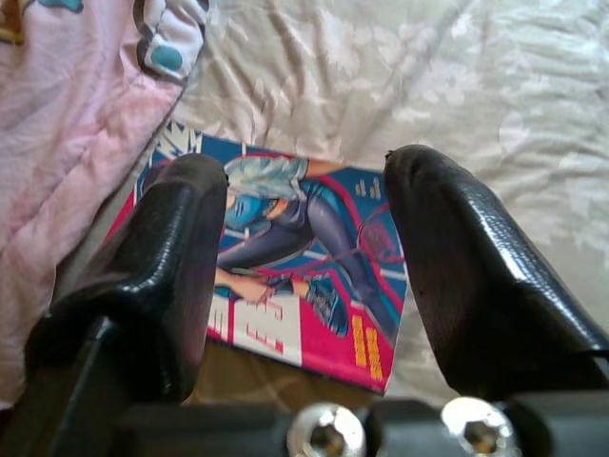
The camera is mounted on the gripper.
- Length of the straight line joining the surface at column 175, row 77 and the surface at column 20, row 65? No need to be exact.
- 12 cm
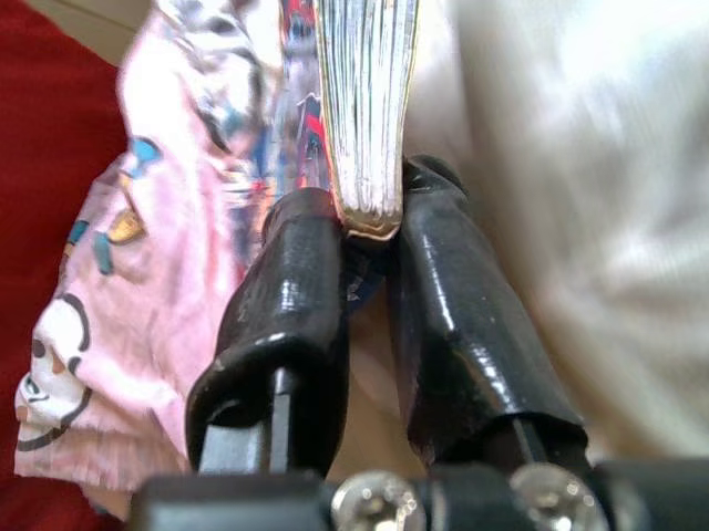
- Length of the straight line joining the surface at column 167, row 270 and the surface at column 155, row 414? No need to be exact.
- 9 cm
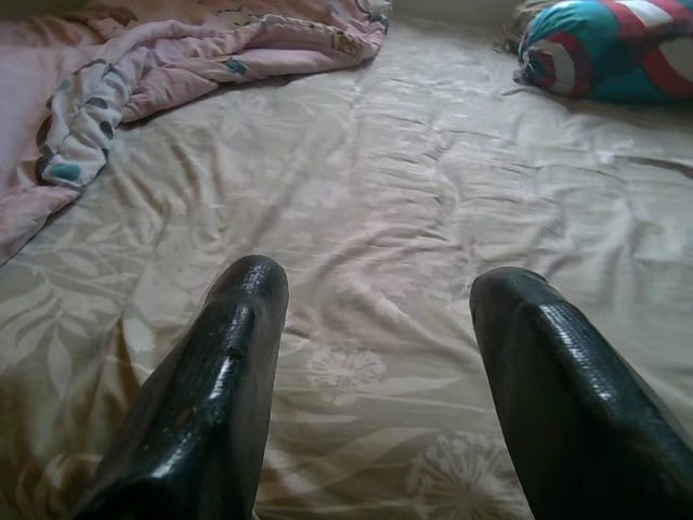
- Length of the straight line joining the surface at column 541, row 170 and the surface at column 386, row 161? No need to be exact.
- 25 cm
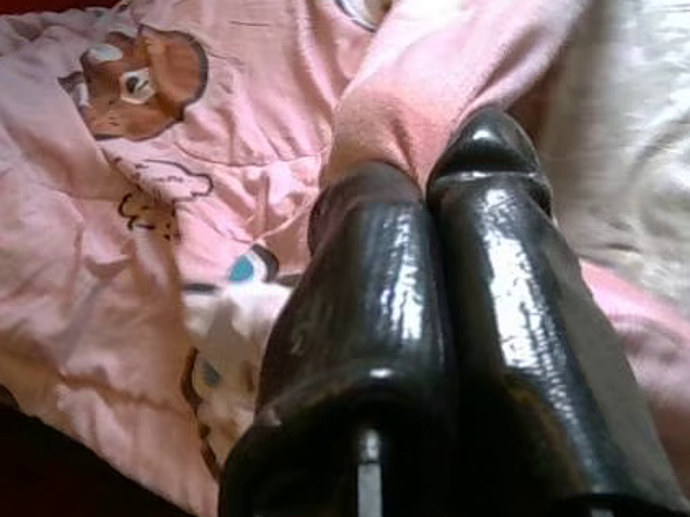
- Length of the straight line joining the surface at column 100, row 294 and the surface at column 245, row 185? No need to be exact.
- 15 cm
